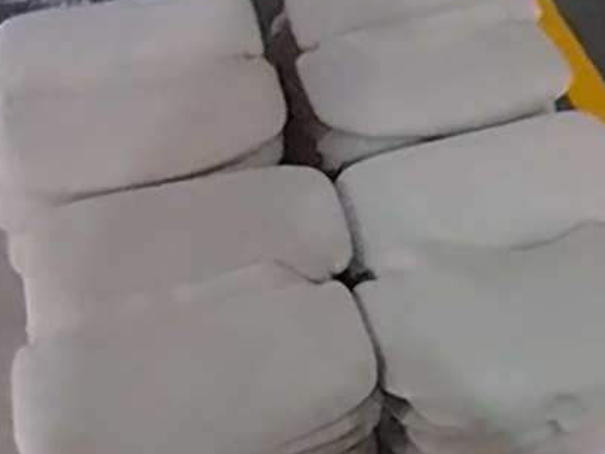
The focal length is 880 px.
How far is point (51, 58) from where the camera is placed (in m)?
1.51

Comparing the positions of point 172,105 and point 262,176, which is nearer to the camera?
point 262,176

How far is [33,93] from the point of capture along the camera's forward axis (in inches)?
58.88

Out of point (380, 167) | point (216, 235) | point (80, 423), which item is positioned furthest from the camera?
point (380, 167)

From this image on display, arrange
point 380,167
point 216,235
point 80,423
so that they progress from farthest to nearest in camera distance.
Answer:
point 380,167 → point 216,235 → point 80,423

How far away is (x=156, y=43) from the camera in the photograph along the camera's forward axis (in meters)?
1.53

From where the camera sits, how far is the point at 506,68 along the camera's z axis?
1524mm

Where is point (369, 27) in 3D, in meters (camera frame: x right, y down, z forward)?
(0.118, -0.353, 1.580)

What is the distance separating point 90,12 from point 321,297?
0.69m

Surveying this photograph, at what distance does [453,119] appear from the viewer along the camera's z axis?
150.1cm

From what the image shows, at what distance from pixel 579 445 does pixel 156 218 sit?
0.72 m

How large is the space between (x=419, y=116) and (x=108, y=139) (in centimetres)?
52.4

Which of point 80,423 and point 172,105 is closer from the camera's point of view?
point 80,423

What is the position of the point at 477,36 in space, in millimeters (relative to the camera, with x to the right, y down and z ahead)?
(305, -333, 1558)

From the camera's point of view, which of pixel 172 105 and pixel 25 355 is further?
pixel 172 105

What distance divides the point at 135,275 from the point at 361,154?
1.489 feet

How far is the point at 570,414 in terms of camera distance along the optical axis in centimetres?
124.0

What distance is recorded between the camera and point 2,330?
1.67 m

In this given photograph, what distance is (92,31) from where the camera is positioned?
1528 mm

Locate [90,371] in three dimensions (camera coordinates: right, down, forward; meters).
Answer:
(-0.277, 0.190, 1.156)

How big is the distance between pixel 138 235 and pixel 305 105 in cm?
39.8

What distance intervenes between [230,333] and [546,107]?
682 millimetres

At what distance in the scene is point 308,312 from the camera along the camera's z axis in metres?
1.21
